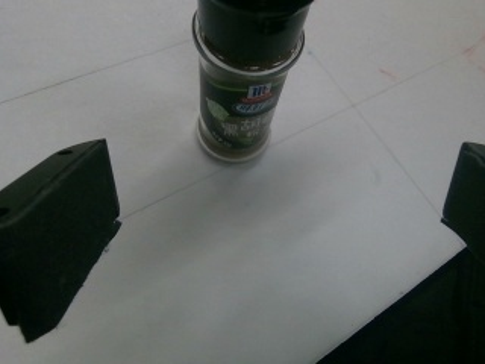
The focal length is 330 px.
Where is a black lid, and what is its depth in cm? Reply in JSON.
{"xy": [252, 29], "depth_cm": 10.2}
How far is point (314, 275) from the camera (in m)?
0.168
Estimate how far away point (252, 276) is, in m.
0.163
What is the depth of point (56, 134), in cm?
17.7
